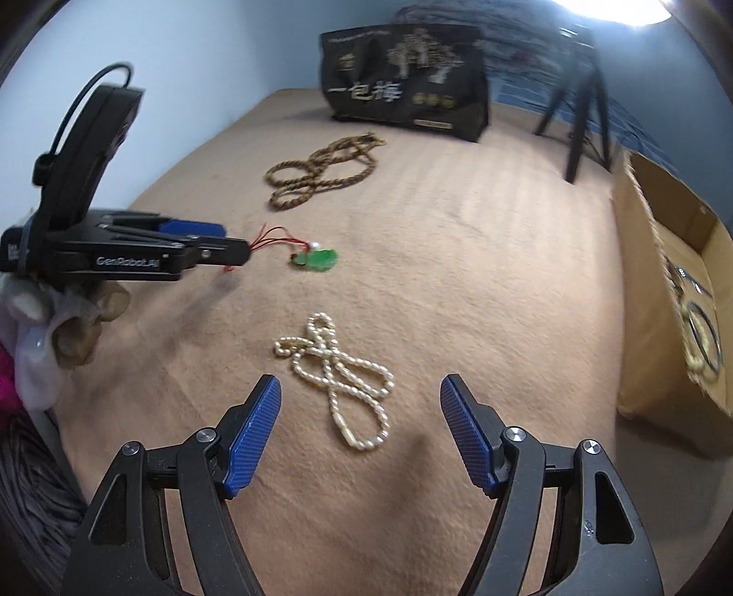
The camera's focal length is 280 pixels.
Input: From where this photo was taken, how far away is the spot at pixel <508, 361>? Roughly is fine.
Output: It's about 135 mm away.
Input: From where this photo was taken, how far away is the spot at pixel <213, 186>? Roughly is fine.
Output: It's about 298 mm away.
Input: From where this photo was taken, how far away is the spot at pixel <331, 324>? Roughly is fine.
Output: It's about 163 mm away.
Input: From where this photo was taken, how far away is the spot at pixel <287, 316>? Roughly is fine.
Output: It's about 174 mm away.
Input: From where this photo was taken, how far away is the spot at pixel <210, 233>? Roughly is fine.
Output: It's about 203 mm away.
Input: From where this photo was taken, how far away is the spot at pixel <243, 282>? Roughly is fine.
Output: It's about 197 mm away.
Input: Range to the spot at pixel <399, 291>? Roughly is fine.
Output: The spot at pixel <399, 291> sits about 171 mm away.
